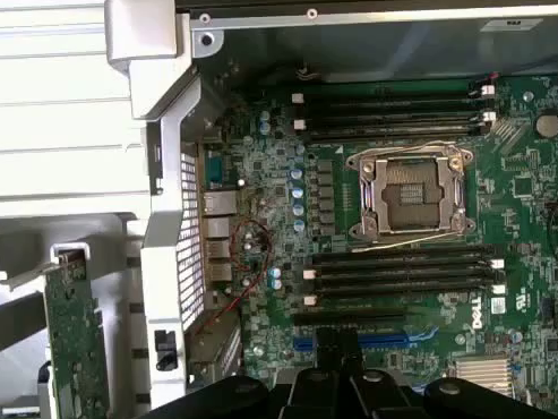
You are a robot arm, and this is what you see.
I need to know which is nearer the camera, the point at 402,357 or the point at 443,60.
The point at 443,60 is closer.
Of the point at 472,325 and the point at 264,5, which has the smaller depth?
The point at 264,5 is closer to the camera.
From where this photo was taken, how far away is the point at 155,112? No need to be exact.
22 cm.
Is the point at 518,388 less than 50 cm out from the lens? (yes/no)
yes
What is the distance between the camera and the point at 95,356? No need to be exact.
Looks like 35 cm.
